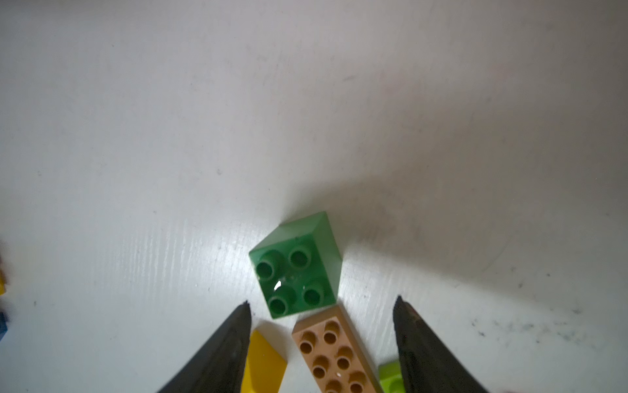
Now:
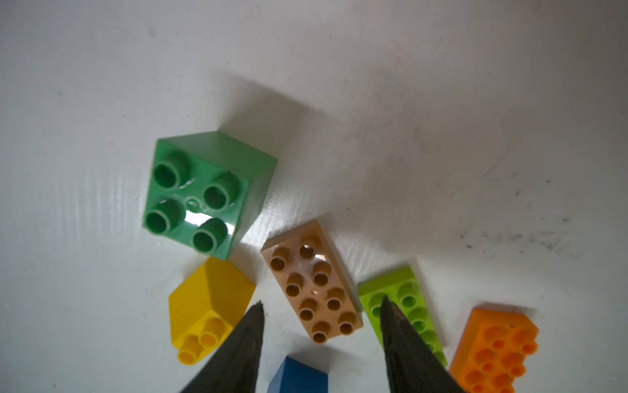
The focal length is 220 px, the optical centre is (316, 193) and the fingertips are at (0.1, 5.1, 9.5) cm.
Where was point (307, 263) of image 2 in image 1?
[331, 347]
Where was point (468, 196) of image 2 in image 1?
[473, 286]
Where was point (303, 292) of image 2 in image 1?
[328, 373]
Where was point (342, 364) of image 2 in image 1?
out of view
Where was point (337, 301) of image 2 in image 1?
[359, 385]
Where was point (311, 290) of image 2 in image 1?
[335, 373]
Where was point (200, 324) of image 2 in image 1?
out of view
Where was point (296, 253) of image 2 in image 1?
[321, 338]
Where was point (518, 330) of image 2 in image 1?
out of view
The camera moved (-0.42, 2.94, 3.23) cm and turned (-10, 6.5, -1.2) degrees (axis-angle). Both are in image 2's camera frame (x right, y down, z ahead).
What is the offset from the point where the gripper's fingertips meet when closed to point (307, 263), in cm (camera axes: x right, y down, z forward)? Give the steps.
Same point in image 1: (331, 347)
Lens distortion: small, but non-square pixels can throw off triangulation
Depth ~ 12.1 cm
Right of the camera ~ -0.5 cm
Down from the camera ~ 3.6 cm
Offset = (right, down, depth) - fingertips = (-0.5, 3.6, 12.1) - (0.1, 5.1, 9.5) = (-0.6, -1.5, 2.6) cm
Between the fingers? no
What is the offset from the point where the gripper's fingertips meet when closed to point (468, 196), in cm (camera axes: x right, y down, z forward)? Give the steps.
Same point in image 1: (473, 286)
Lens distortion: small, but non-square pixels can throw off triangulation
Depth ~ 12.1 cm
Right of the camera = (x - centre x) * depth / focal length = (468 - 316) * 12.1 / 220 = 8.4 cm
Down from the camera = (y - centre y) * depth / focal length = (196 - 193) * 12.1 / 220 = 0.2 cm
Offset = (right, down, depth) - fingertips = (8.4, 0.2, 12.1) - (0.1, 5.1, 9.5) = (8.3, -4.9, 2.6) cm
Between the fingers? no
